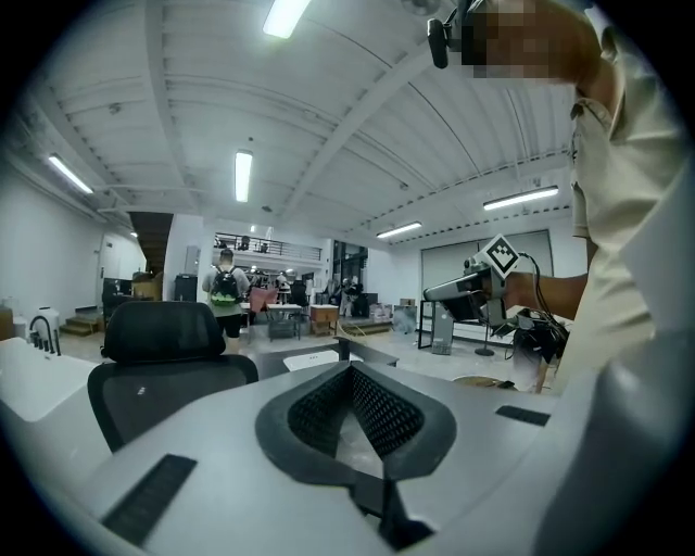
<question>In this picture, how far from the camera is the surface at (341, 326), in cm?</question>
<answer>Looks like 449.2cm.</answer>
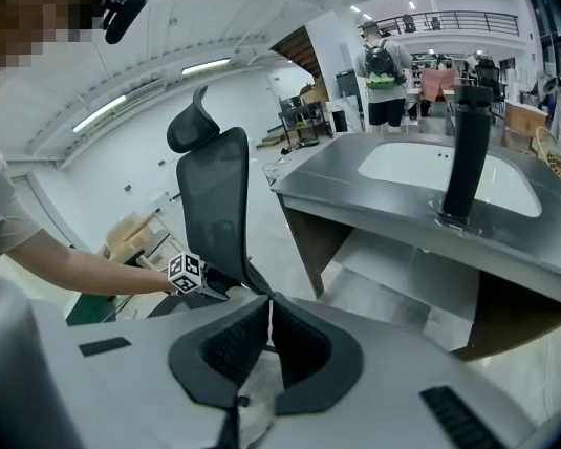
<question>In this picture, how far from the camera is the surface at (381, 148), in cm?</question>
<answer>Looks like 43.1cm.</answer>
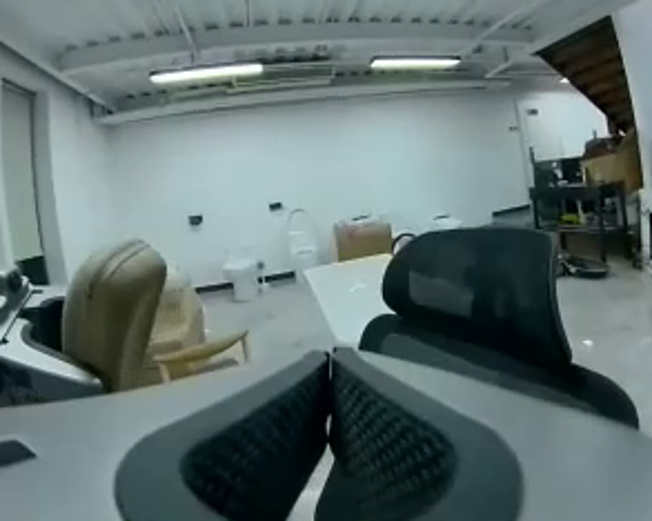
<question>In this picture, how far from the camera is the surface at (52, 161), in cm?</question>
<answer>Looks like 278.6cm.</answer>
